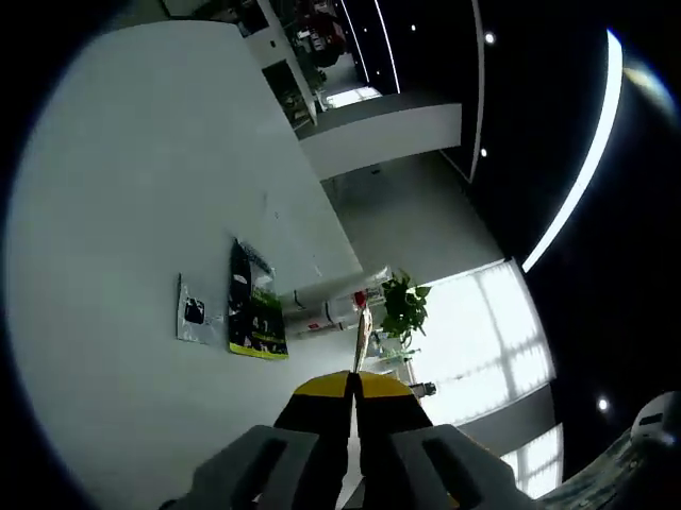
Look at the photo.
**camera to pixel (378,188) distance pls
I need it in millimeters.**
3237mm

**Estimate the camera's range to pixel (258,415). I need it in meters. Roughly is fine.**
0.20m

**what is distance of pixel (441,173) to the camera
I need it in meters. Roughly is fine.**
3.14m

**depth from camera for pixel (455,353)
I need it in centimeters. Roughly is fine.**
218cm

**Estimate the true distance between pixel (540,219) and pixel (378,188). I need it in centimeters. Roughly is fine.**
233cm

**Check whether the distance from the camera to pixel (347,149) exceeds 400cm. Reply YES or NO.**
NO

